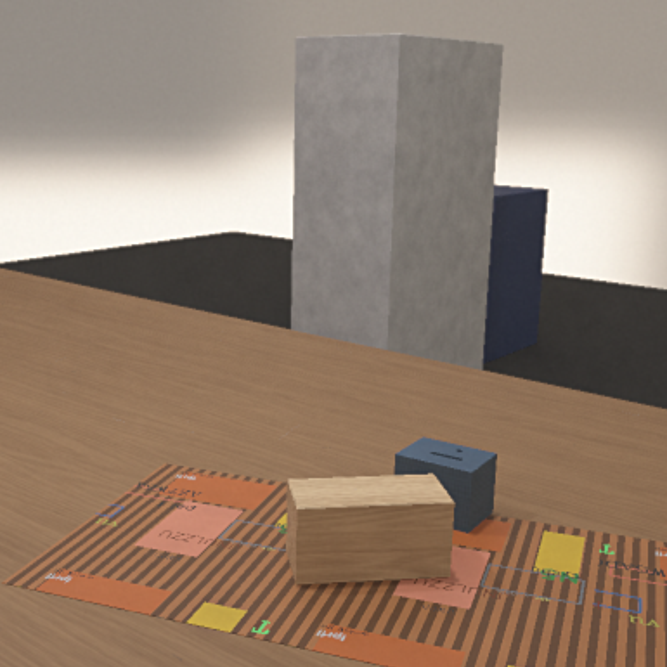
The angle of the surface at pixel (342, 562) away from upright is 0 degrees.
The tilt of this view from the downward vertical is 76 degrees.
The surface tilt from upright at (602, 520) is 90 degrees.
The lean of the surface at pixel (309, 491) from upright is 90 degrees.
